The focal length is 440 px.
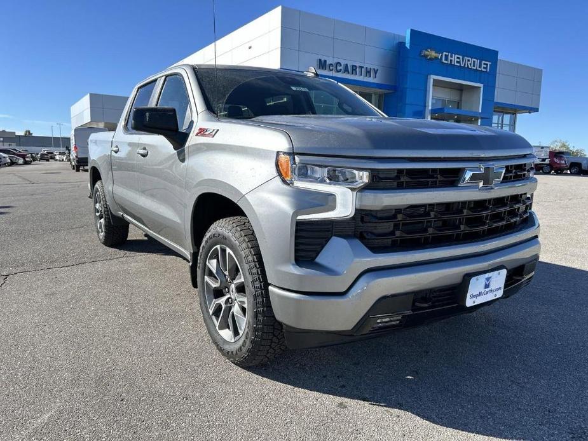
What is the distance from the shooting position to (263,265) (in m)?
2.28

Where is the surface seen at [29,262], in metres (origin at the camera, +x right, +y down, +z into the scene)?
(-2.87, 0.46, 4.80)

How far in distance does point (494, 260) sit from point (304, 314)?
43.9 inches

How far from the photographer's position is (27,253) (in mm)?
5176

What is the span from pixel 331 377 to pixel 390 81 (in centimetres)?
2686

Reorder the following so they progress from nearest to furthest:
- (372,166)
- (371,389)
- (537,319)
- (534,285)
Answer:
1. (372,166)
2. (371,389)
3. (537,319)
4. (534,285)

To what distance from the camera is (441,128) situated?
252 cm

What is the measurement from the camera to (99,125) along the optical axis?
4750cm

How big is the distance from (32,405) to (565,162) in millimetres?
35275

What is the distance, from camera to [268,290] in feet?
7.29

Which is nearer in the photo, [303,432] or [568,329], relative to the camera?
[303,432]

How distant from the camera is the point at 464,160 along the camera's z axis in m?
2.33

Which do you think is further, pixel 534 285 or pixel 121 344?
pixel 534 285

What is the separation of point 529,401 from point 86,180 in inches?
758

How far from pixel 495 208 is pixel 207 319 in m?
1.85

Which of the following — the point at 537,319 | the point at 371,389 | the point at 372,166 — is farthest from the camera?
the point at 537,319

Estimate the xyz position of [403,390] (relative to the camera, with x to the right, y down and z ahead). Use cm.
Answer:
(60, 93, 242)

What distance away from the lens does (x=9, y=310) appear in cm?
345

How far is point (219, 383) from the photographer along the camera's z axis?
245 centimetres

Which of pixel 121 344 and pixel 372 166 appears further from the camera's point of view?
pixel 121 344

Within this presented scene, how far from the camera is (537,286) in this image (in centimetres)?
420

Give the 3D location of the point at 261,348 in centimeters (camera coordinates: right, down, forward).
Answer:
(-17, 67, 233)

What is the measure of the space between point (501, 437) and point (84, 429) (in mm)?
1928
